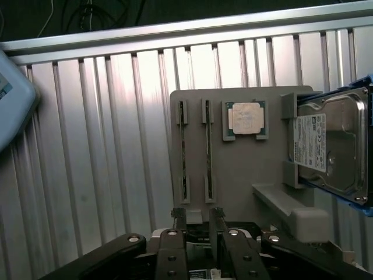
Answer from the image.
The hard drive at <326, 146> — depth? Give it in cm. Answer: approximately 23.2 cm
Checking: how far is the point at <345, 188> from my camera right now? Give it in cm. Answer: approximately 20.6 cm
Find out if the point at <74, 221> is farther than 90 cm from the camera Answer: no
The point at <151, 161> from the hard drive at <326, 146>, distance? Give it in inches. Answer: approximately 8.8 in
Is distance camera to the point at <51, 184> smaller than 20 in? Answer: yes
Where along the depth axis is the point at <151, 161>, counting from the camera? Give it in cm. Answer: approximately 34.0 cm
